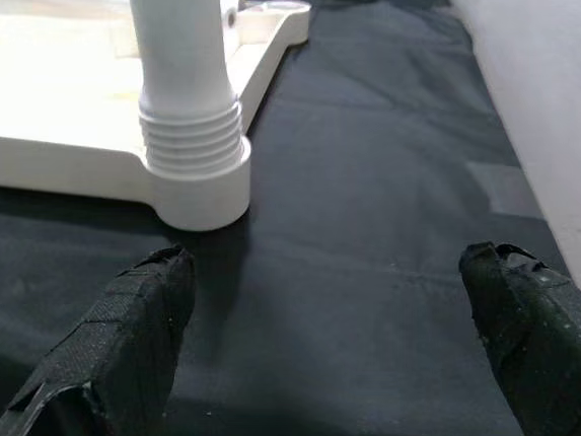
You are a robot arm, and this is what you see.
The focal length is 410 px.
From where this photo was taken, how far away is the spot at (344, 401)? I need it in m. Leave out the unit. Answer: 0.158
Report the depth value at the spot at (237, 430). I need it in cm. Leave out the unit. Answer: 15.1
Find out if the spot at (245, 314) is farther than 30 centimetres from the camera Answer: no
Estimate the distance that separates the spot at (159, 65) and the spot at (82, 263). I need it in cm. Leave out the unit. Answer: 10.3
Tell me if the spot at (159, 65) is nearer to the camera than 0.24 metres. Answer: yes
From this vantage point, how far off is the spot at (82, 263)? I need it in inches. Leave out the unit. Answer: 7.9
